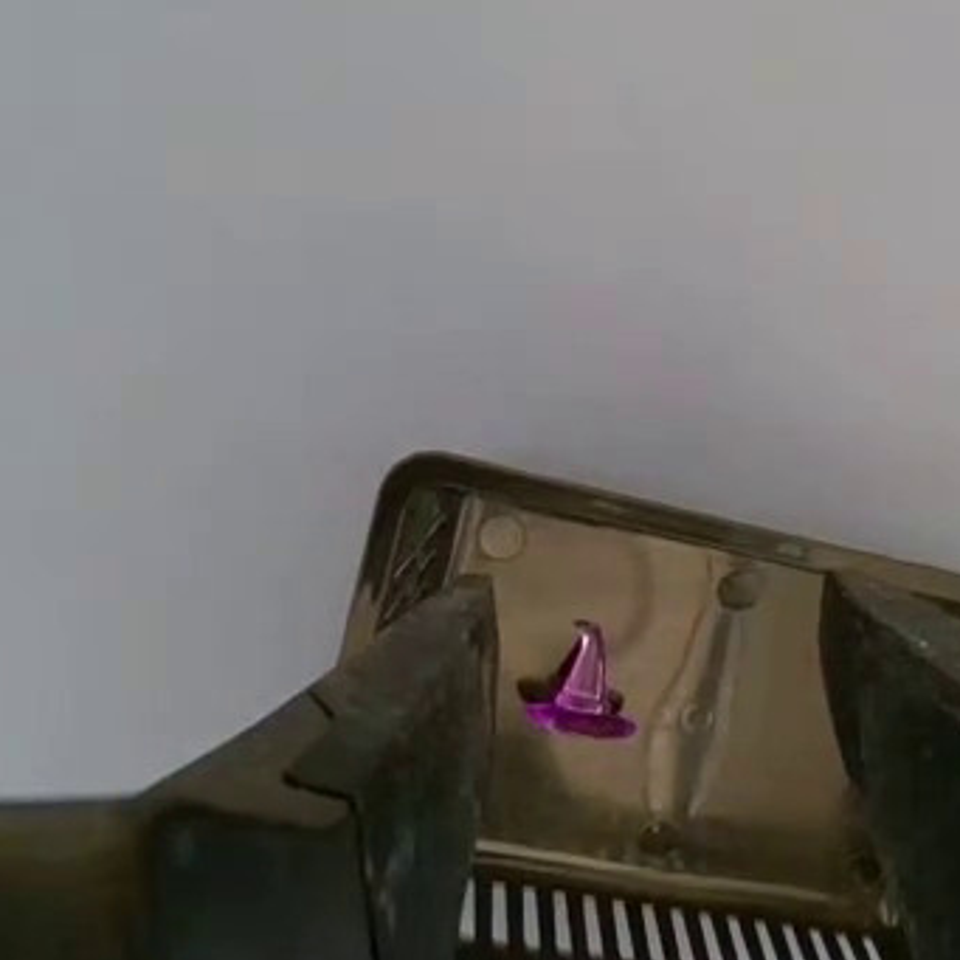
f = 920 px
> how far till the fingertips are even with the small shiny purple witch hat at (575,705)
[m]
It's 0.064 m.
> what's the in-plane offset to the small shiny purple witch hat at (575,705) from the tool tip's line
[m]
I'd say 0.009 m to the left and 0.054 m down.
